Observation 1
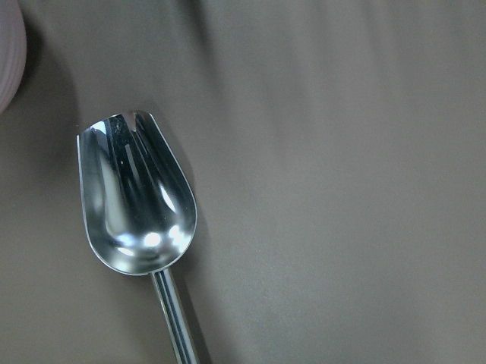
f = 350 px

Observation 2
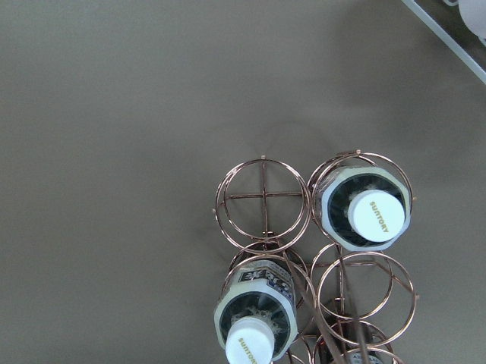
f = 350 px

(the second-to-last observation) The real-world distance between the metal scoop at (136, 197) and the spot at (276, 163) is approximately 133 mm.
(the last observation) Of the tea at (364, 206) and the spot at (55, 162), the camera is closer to the tea at (364, 206).
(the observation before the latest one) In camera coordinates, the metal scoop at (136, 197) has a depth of 315 mm.
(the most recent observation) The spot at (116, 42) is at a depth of 438 mm.
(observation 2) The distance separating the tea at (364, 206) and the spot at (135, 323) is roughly 352 mm.
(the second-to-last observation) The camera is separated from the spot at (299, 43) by 328 mm.
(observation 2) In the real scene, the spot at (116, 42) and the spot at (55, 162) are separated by 172 mm, point to point.
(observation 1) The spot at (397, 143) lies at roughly 340 mm from the camera.
